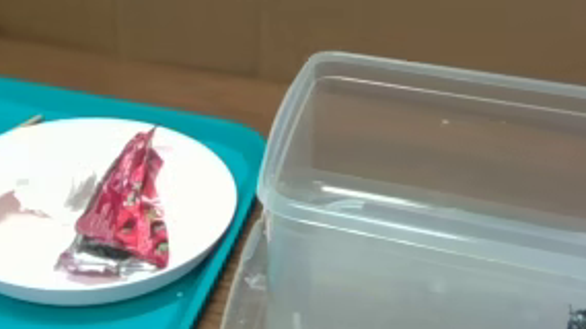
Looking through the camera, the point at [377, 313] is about 31.7 centimeters away.
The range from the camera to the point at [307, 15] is 60.0 centimeters.
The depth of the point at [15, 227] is 39.0 centimeters.
